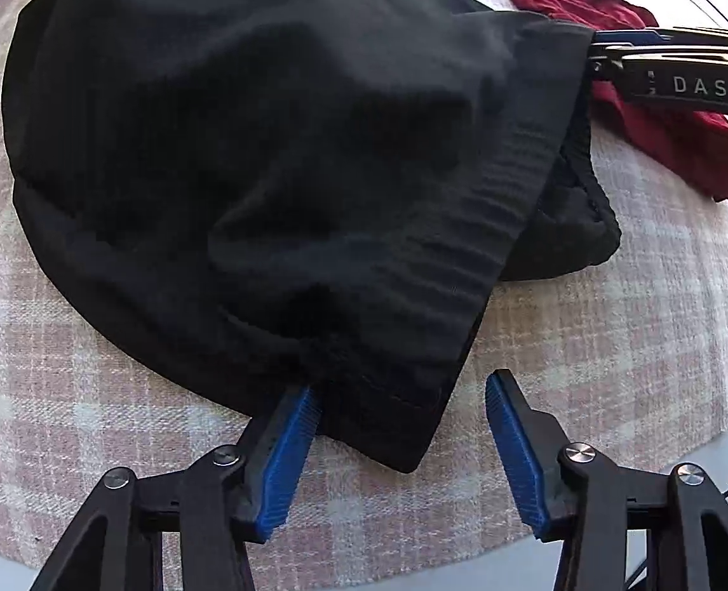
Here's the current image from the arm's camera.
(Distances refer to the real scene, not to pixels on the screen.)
The estimated distance from the spot at [525, 470] to the spot at [125, 230] is 165 mm.
The estimated distance from the spot at [414, 532] to the spot at [200, 327] is 125 mm.
The estimated distance from the spot at [159, 439] to the spot at [68, 269] is 81 mm.
